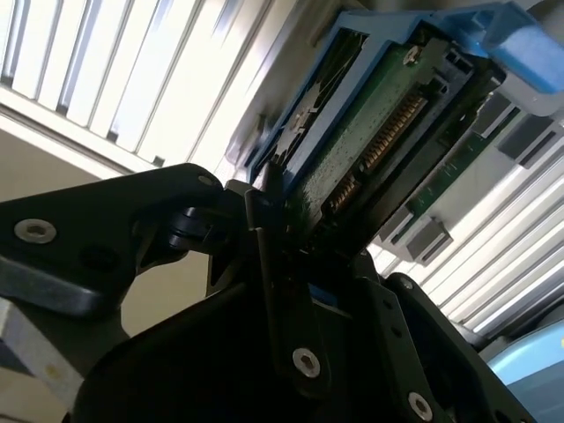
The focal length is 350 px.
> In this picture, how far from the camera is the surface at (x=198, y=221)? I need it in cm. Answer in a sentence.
Seen from the camera, the surface at (x=198, y=221) lies at a depth of 10.5 cm.
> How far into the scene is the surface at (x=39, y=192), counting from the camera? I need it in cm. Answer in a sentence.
The distance between the lens and the surface at (x=39, y=192) is 31.2 cm.
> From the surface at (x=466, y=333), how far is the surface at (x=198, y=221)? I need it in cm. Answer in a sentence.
Going straight from the surface at (x=466, y=333) to the surface at (x=198, y=221) covers 39.5 cm.
